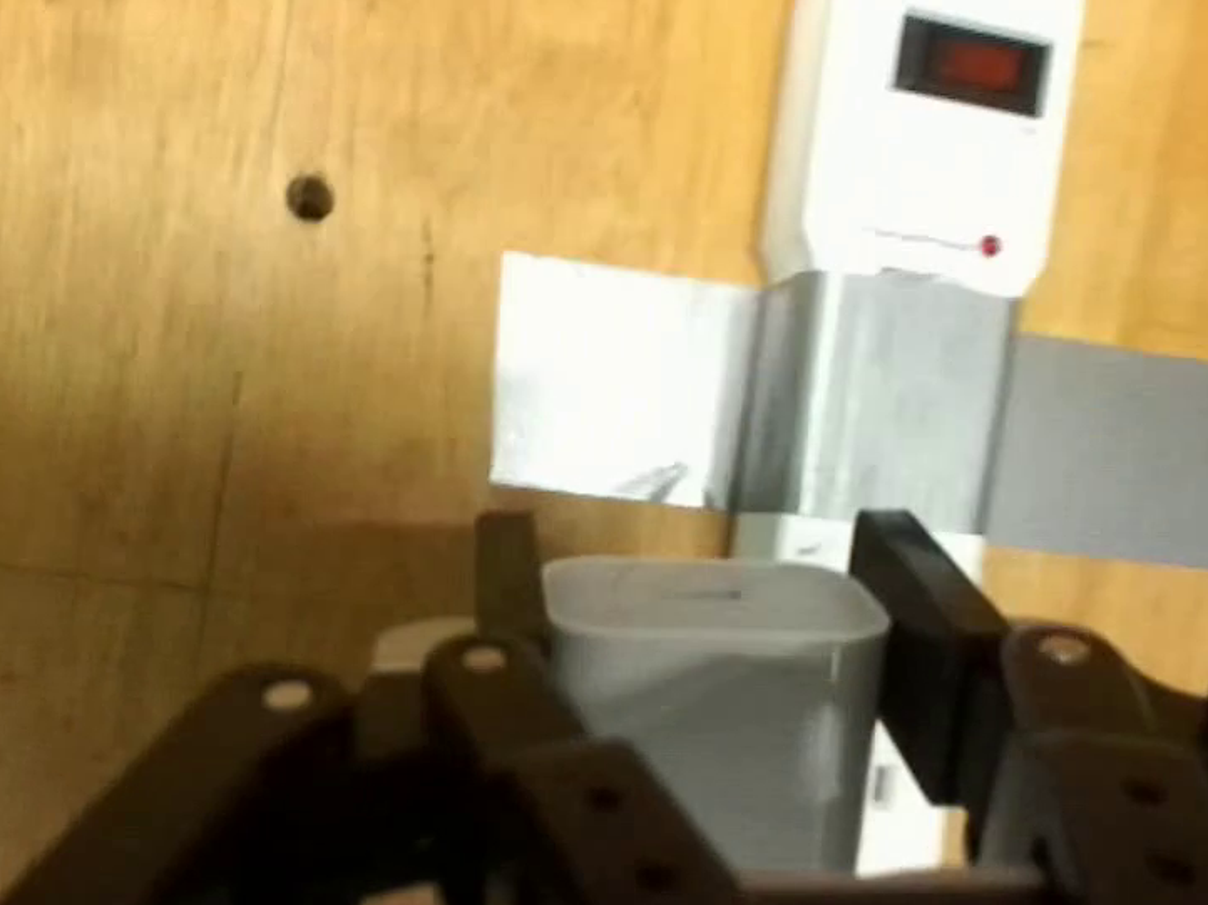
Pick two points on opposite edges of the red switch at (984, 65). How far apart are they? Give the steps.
True size ~ 1.7 cm
Endpoints: (935, 58), (1021, 71)
Size in the image = sqrt((1021 - 935)**2 + (71 - 58)**2) = 87 px
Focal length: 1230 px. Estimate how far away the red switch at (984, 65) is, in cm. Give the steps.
Distance = focal length * true size / size in the image = 1230 * 1.7 / 87 = 24.0 cm
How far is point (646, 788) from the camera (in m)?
0.096
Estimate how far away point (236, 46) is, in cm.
23.6
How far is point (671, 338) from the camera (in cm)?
25.5
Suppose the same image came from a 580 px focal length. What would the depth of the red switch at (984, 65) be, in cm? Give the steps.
Distance = focal length * true size / size in the image = 580 * 1.7 / 87 = 11.3 cm
